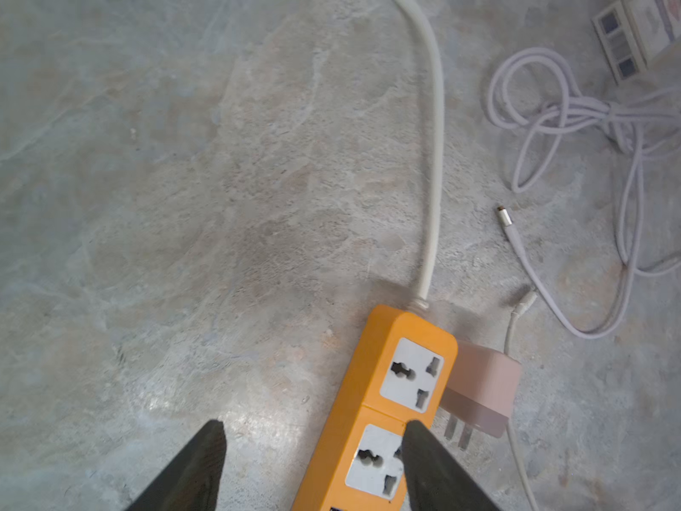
The Euclidean distance from the gripper fingertips to the orange power strip is 8.1 cm.
